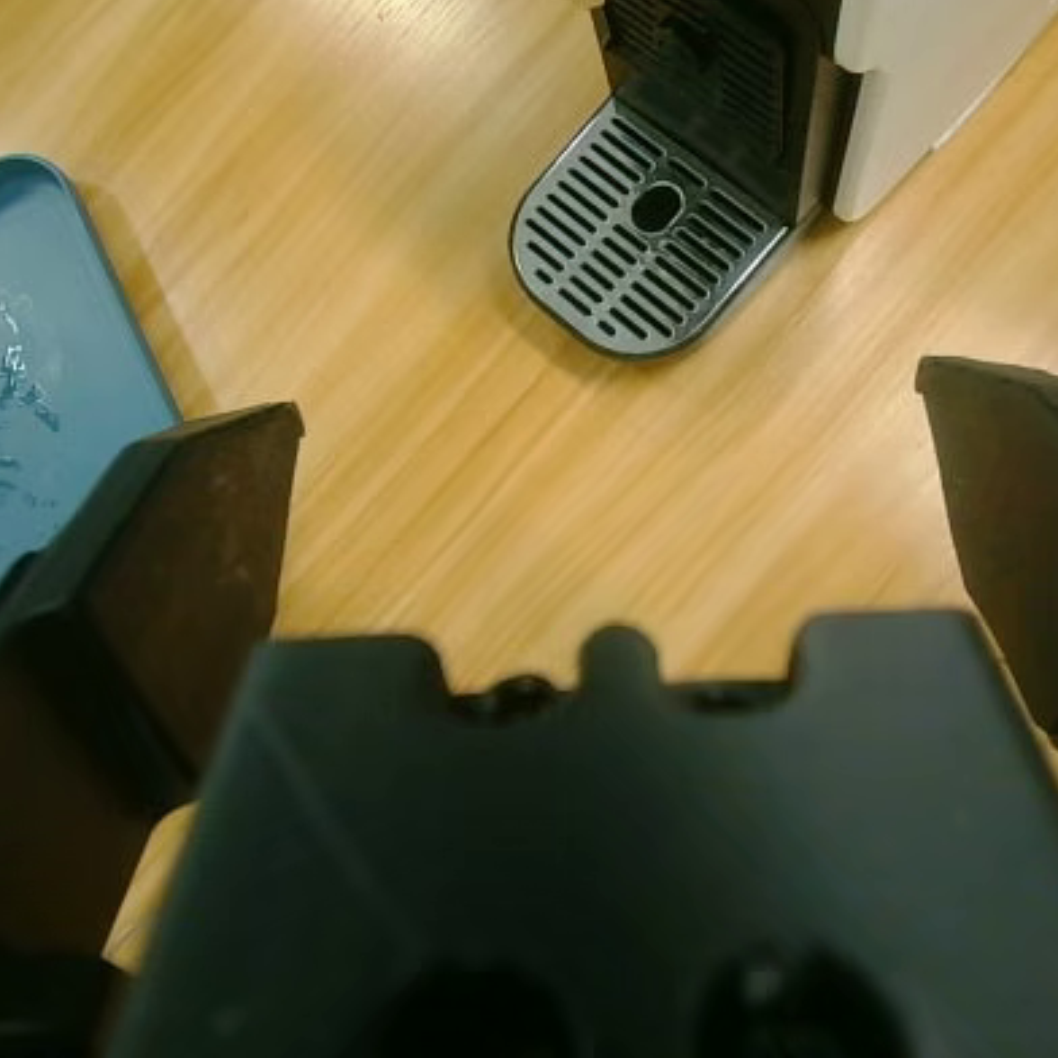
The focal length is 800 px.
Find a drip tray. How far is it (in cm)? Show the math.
Pixel: (638, 241)
Edge pixels: (546, 173), (722, 311)
Size in pixels = √((722 − 546)² + (311 − 173)²) = 224 px
Physical size ≈ 8.2 cm
Distance from the camera = focal length × physical size ÷ size in pixels = 800 × 8.2 ÷ 224 = 29.3 cm
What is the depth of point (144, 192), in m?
0.35
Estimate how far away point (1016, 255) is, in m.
0.28
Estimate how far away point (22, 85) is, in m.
0.37
